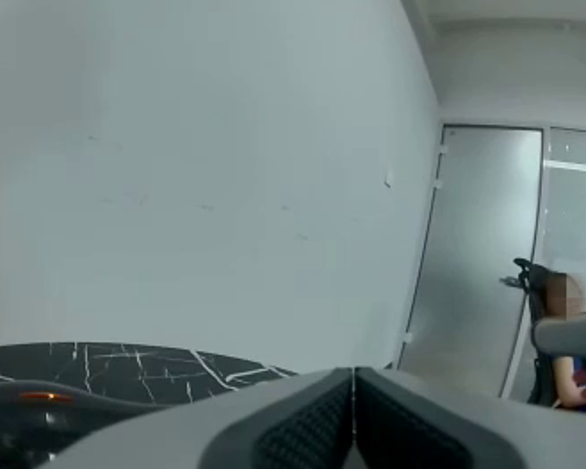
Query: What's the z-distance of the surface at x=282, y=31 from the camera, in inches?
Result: About 28.3 inches.
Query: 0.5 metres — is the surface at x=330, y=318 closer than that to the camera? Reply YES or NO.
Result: NO.
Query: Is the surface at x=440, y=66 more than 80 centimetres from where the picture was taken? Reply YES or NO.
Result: YES.
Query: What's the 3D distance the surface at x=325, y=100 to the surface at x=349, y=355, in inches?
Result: About 47.5 inches.
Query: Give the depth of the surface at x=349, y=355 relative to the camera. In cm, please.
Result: About 131.2 centimetres.
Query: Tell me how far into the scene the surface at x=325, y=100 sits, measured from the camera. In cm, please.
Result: About 91.6 centimetres.
